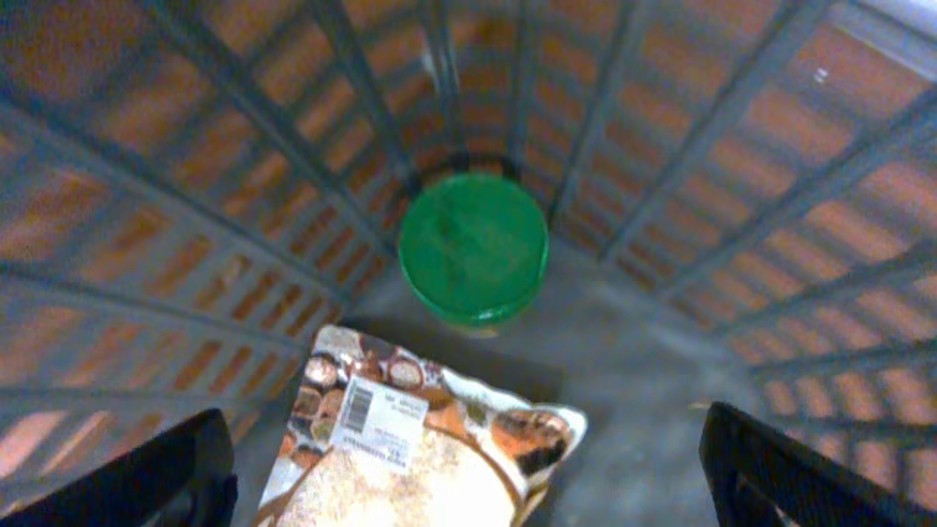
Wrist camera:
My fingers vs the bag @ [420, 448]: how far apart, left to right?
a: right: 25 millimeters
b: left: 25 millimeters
b

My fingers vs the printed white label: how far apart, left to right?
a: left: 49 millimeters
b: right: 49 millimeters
a

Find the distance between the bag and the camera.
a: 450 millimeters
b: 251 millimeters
b

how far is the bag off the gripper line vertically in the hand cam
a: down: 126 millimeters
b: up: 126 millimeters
a

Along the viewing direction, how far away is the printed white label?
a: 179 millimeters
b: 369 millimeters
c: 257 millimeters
c

